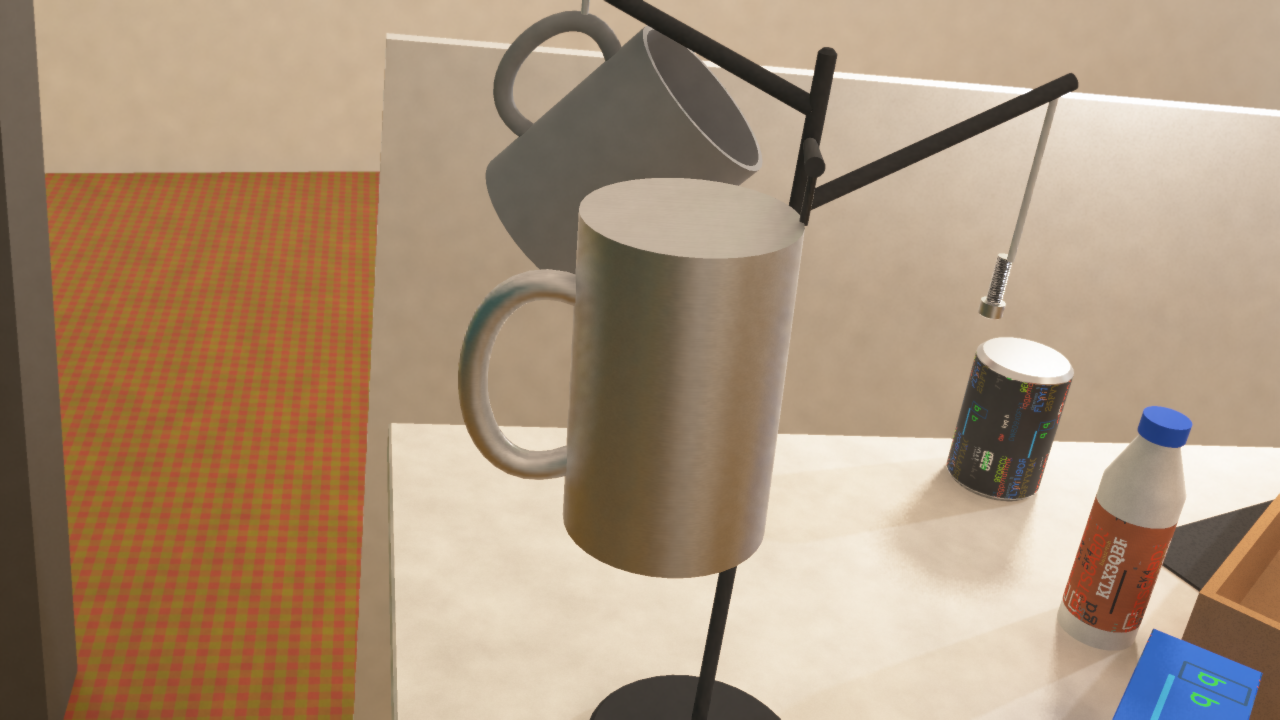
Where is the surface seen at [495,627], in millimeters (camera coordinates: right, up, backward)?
(-89, -165, -842)

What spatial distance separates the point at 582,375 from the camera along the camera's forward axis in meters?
0.430

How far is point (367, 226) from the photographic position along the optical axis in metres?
3.362

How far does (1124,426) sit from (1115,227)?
246 millimetres

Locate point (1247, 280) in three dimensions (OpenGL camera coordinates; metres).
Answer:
(0.646, 0.085, -1.450)

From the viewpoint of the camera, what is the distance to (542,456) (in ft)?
1.505

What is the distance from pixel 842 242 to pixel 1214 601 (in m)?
0.596

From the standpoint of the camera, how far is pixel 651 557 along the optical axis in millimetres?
439

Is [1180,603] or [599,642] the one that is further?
[1180,603]

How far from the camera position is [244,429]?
2.439m

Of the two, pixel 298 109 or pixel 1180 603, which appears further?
pixel 298 109

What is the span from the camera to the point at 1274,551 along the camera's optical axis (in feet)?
3.330

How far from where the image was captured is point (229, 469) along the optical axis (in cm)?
231.8

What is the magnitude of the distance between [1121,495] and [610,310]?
1.834 ft

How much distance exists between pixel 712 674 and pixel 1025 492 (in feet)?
1.402

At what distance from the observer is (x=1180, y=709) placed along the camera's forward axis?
0.735 m

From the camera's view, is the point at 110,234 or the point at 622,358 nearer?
the point at 622,358

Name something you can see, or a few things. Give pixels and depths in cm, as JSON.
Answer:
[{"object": "mug", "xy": [659, 372], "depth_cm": 41.0}, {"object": "can", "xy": [1009, 418], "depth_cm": 102.7}]
